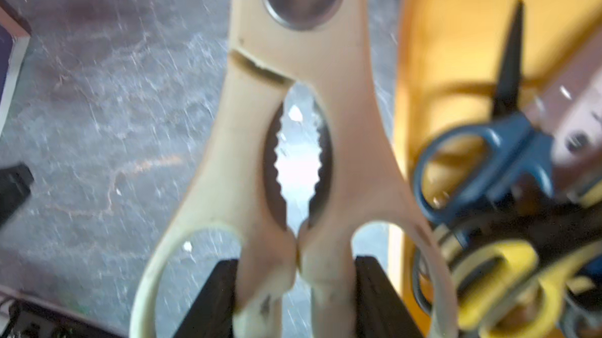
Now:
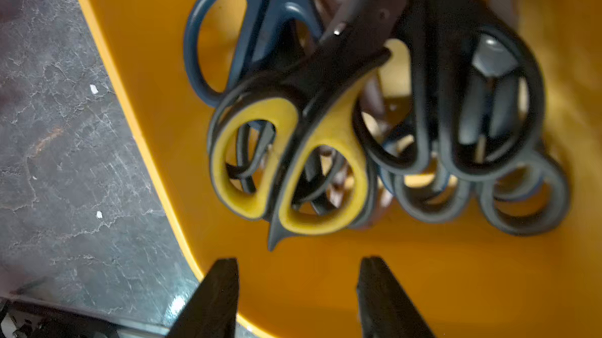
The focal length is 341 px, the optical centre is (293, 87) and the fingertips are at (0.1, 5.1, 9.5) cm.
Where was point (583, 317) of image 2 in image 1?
out of view
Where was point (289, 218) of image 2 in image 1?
[487, 332]
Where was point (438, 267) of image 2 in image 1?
out of view
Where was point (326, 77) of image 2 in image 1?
[562, 237]
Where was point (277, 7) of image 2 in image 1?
[523, 163]
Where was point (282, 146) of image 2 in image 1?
[510, 278]
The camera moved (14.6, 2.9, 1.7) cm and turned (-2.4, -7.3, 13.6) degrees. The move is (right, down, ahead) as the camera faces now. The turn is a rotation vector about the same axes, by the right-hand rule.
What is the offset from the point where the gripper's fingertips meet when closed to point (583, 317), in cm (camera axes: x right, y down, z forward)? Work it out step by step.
Match in image 1: out of view, so can't triangulate
Depth by eye ~ 10.7 cm
Right of the camera ~ 9.1 cm
Down from the camera ~ 6.8 cm
From the fingertips = (right, down, depth) - fingertips = (9.1, 6.8, 10.7) - (0.1, 5.1, 9.5) = (9.0, 1.7, 1.2) cm
If I closed now, would that point be between the fingertips? no
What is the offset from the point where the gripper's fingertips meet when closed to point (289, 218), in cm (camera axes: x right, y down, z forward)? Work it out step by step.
Match in image 1: (487, 332)
Lens distortion: small
Corrected for the turn = (487, 332) rotated by (2.4, 7.3, -13.6) degrees = (599, 273)
Shift in x = 599 - 289 = 310 px
Pixels from centre = 599 - 293 = 306 px
Depth = (focal length * move right - pixels from centre * move ahead) / shift = (341 * 14.6 - 306 * 1.7) / 310 = (4978.6 - 520.2) / 310 = 4458.4 / 310 = 14.4 cm
Right of the camera ~ -0.2 cm
Down from the camera ~ 5.1 cm
From the fingertips = (right, down, depth) - fingertips = (-0.2, 5.1, 14.4) - (0.1, 5.1, 9.5) = (-0.3, 0.0, 4.9) cm
If I closed now, would that point be between the fingertips? no
